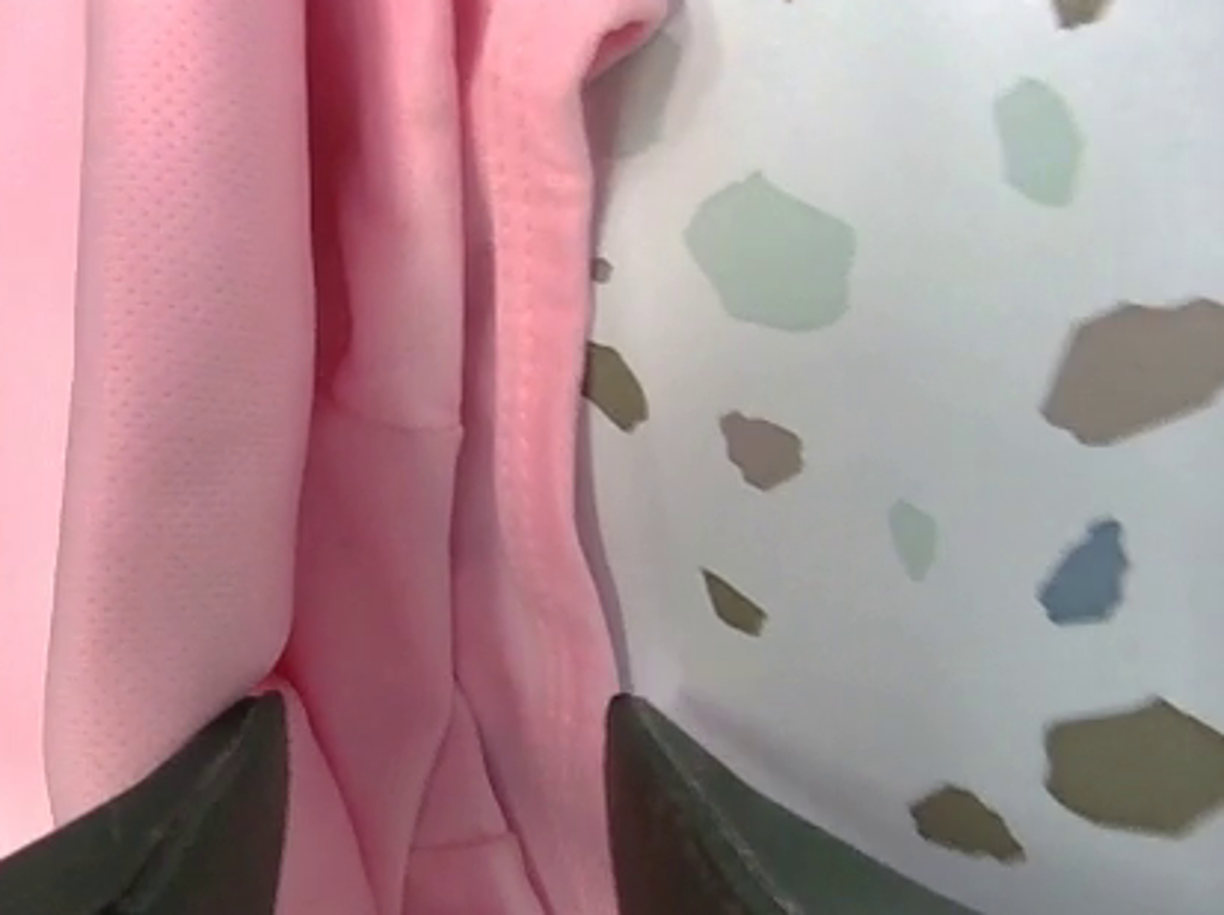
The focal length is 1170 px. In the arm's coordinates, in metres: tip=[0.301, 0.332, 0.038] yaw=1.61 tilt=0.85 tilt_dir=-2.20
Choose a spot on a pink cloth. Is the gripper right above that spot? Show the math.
Pink cloth: at (268, 211)
Where the gripper would land: (550, 665)
Offset right in the picture ≈ -0.013 m
Offset up in the picture ≈ 0.063 m
Picture right, in the arm's axes = (cos(yaw), sin(yaw)) = (cos(1.61), sin(1.61)) = (-0.039, 0.999)
Picture up, in the arm's axes = (-sin(yaw), cos(yaw)) = (-0.999, -0.039)
Move = offset right × picture right + offset up × picture up = -0.013 × (-0.039, 0.999) + 0.063 × (-0.999, -0.039) = (-0.062, -0.015) m
Goal = tip + move = (0.301, 0.332) + (-0.062, -0.015) = (0.239, 0.317) m
Length of the move = √((-0.062)² + (-0.015)²) = 0.064 m
Lined up (within 0.02 m)? 0.064 ≥ 0.02, so no
